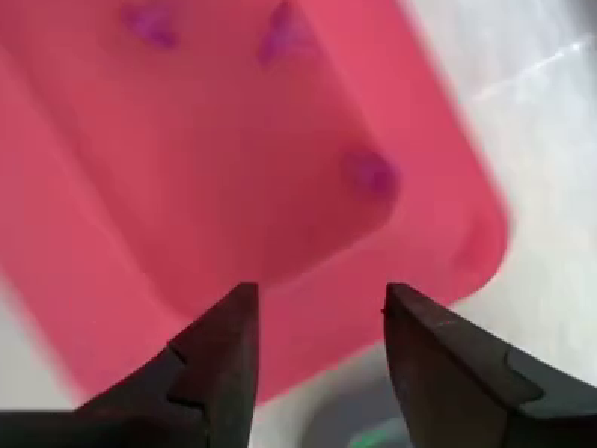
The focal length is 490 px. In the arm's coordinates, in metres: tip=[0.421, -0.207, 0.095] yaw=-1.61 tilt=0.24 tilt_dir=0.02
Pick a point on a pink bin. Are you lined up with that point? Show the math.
Pink bin: at (180, 124)
Spot straight below the gripper: (317, 249)
Gap right in the picture: about -0.052 m
Gap up in the picture: about 0.048 m
Picture right, in the arm's axes = (cos(yaw), sin(yaw)) = (cos(-1.61), sin(-1.61)) = (-0.039, -0.999)
Picture up, in the arm's axes = (-sin(yaw), cos(yaw)) = (0.999, -0.039)
Move = gap right * picture right + gap up * picture up = -0.052 * (-0.039, -0.999) + 0.048 * (0.999, -0.039) = (0.050, 0.050) m
New position = tip + move = (0.421, -0.207) + (0.050, 0.050) = (0.471, -0.157) m
Length of the move = sqrt(0.050^2 + 0.050^2) = 0.071 m
Lined up (within 0.02 m)? 0.071 >= 0.02, so no
